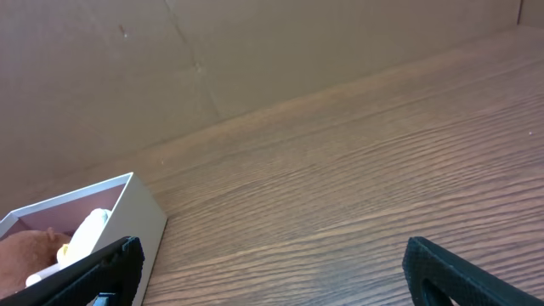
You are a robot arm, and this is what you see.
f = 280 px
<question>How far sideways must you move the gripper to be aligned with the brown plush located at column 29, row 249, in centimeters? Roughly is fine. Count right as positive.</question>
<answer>-29</answer>
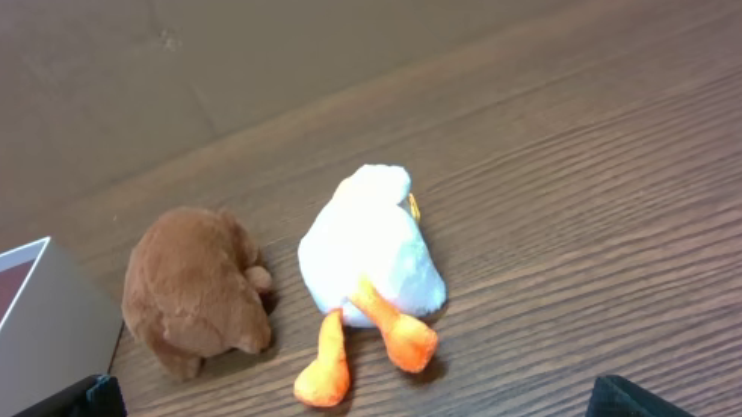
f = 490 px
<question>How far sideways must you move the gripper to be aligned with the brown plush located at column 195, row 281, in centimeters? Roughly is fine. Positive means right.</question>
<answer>-9</answer>
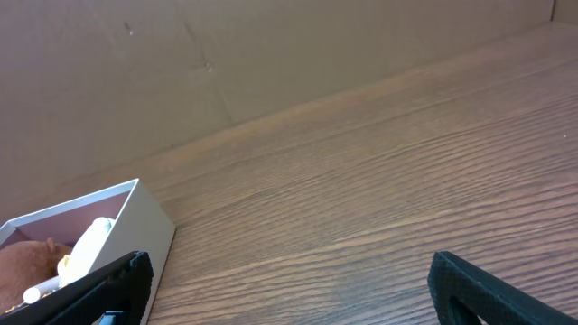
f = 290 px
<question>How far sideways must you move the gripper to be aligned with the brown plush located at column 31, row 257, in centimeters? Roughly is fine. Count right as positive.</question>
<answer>-29</answer>
